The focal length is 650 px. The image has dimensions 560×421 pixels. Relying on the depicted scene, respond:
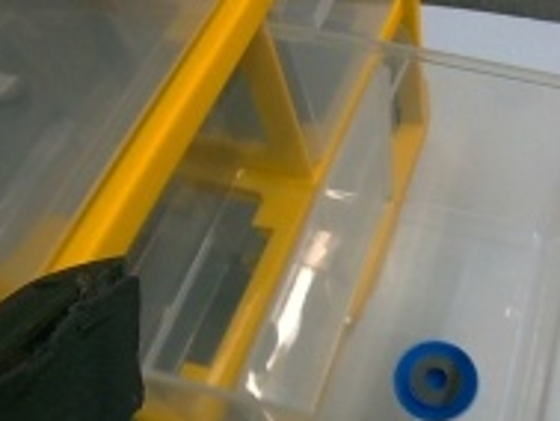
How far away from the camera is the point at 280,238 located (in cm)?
26.5

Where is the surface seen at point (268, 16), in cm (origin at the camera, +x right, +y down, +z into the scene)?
(-0.3, -6.2, 21.5)

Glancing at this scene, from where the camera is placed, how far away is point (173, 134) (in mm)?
182

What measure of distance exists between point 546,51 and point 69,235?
1.309 feet

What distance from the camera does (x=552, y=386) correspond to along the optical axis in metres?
0.13

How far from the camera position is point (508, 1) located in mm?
1338

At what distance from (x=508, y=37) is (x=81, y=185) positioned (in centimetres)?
39.5

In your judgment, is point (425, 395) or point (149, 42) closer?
point (149, 42)

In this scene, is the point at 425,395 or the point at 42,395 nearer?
the point at 42,395

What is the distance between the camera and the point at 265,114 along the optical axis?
9.95 inches

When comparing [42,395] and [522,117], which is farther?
[522,117]

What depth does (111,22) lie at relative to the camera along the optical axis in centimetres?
16.6

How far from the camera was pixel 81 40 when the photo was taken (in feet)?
0.52

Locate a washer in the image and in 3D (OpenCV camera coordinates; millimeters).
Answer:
(437, 380), at (54, 59, 213)

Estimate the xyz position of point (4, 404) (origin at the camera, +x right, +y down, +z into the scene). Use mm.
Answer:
(-26, 19, 66)

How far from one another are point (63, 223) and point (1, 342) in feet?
0.31

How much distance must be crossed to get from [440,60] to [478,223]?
0.08 meters

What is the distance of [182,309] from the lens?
0.23 meters
